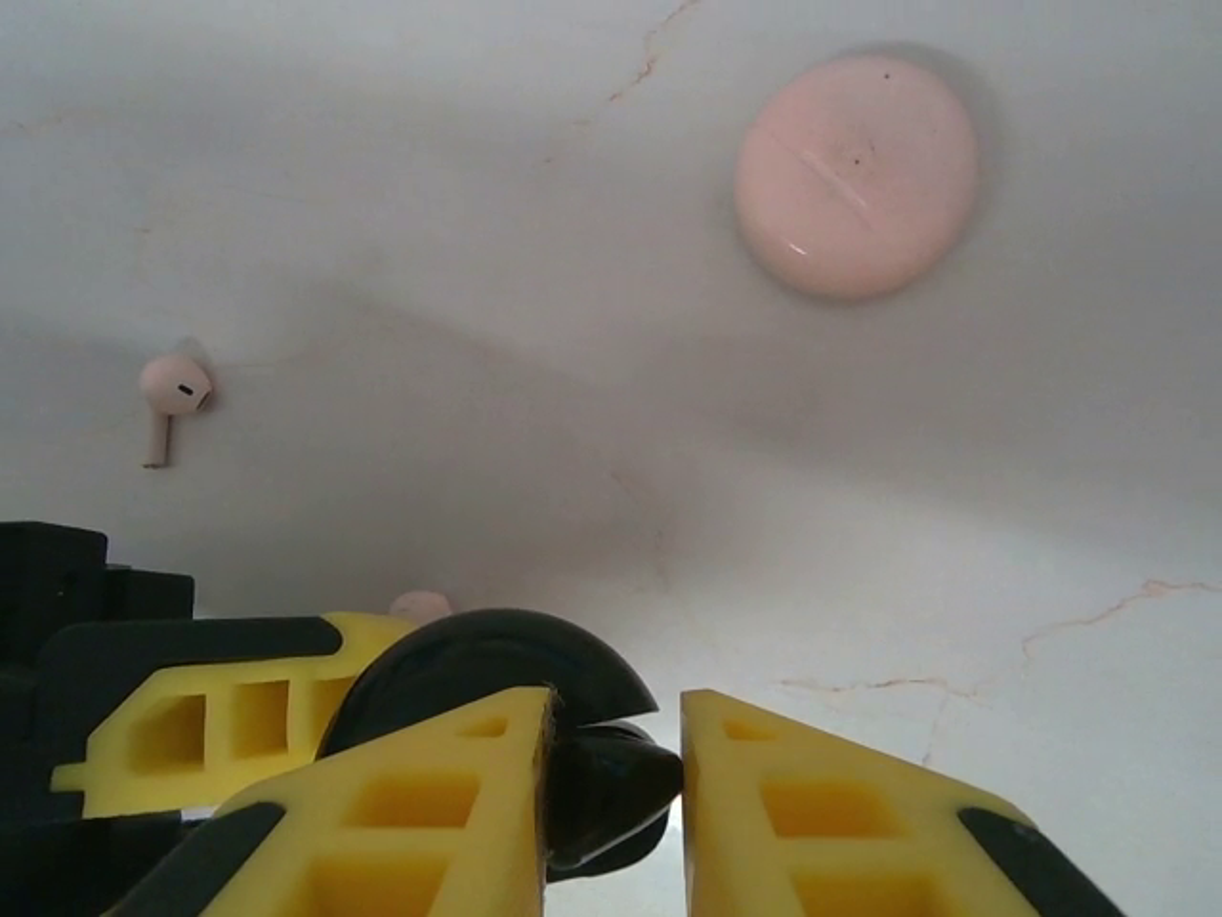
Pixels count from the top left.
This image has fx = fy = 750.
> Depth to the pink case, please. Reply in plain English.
Approximately 15.0 centimeters.
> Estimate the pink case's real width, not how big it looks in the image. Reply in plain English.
About 4.8 centimeters.
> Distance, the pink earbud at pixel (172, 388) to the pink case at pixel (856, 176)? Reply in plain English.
I get 17.7 centimeters.
